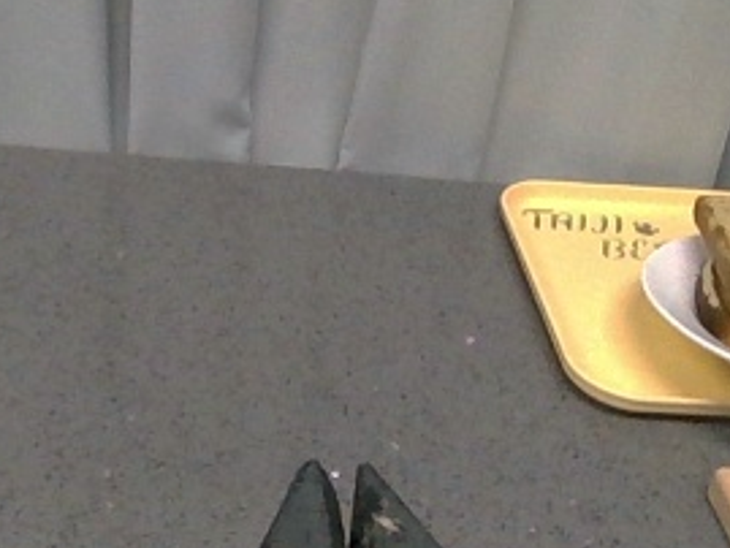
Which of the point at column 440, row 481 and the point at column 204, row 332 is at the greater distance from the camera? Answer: point at column 204, row 332
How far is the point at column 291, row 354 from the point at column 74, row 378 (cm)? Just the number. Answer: 11.3
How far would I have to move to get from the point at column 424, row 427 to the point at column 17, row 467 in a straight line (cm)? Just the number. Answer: 19.1
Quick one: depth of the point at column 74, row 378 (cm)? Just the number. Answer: 51.8
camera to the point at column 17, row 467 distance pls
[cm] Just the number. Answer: 45.7
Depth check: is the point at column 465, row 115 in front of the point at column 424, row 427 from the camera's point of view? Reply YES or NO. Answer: NO.
